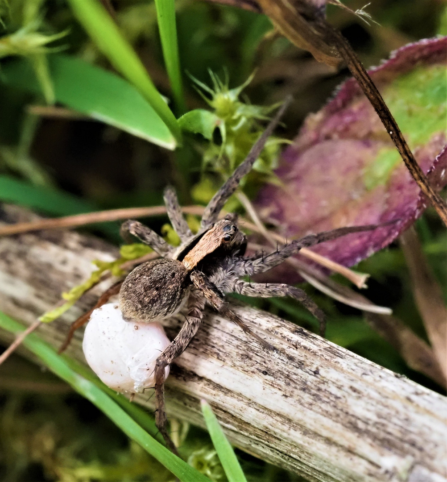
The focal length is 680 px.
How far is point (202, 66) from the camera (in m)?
0.044
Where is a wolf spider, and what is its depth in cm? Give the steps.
Pixel: (205, 272)
Endpoints: (155, 378), (287, 103)
Size in the image = √((287 − 155)² + (378 − 103)²) = 305 px
Real size ≈ 1.6 cm
Depth = focal length × real size ÷ size in the image = 680 × 1.6 ÷ 305 = 3.6 cm
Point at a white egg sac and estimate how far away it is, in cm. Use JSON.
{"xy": [122, 349], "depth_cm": 3.1}
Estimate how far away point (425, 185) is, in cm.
3.2
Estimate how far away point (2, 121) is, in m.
0.046
